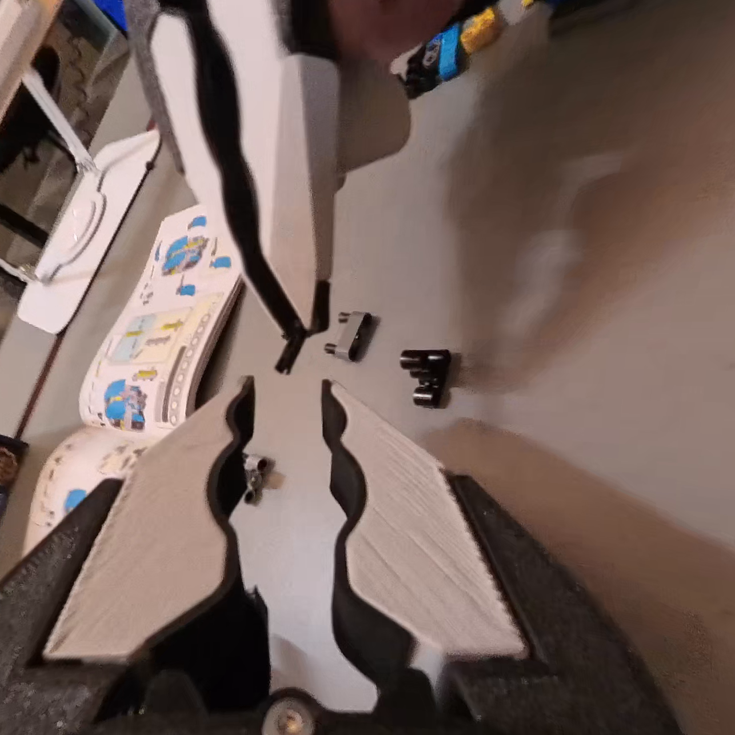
Prompt: Of point (x=72, y=144) and point (x=199, y=9), which one is farther from the camera? Tell me briefly.
Response: Between point (x=199, y=9) and point (x=72, y=144), the more distant from the lens is point (x=72, y=144).

Prompt: If I'm looking through this camera, how far away is point (x=212, y=354)? Tell me briefly.
Response: Seen from the camera, point (x=212, y=354) lies at a depth of 272 millimetres.

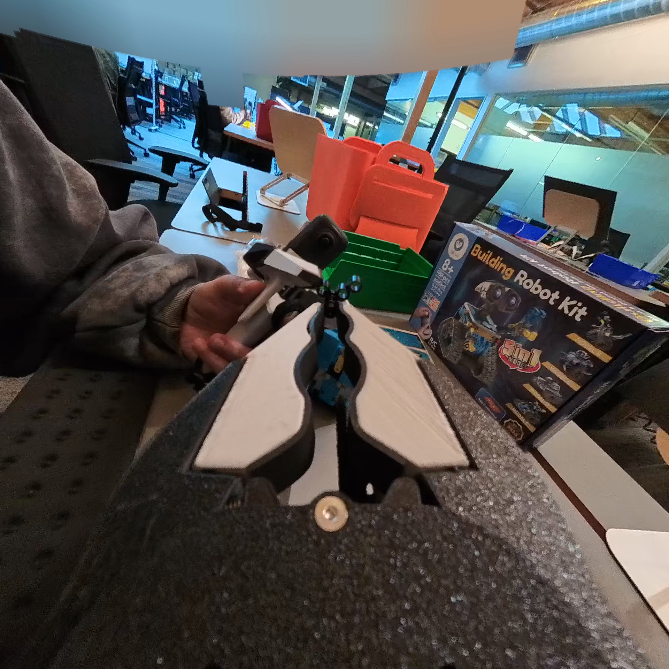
Prompt: Of point (x=430, y=289) and point (x=17, y=152), which one is farther from the camera? Tell me briefly.
Response: Between point (x=17, y=152) and point (x=430, y=289), the more distant from the lens is point (x=430, y=289).

Prompt: If I'm looking through this camera, how far away is point (x=79, y=495)? Tell me briefly.
Response: Seen from the camera, point (x=79, y=495) lies at a depth of 200 millimetres.

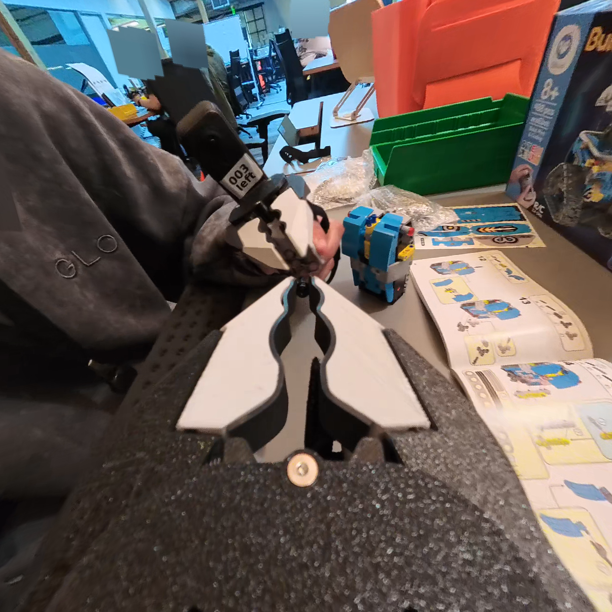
Prompt: Of point (x=94, y=231) and point (x=237, y=236), which one is farther from the camera? Tell me briefly.
Response: Between point (x=237, y=236) and point (x=94, y=231), the more distant from the lens is point (x=94, y=231).

Prompt: If I'm looking through this camera, how far away is point (x=88, y=75)? Tell me briefly.
Response: Seen from the camera, point (x=88, y=75) lies at a depth of 2855 millimetres.

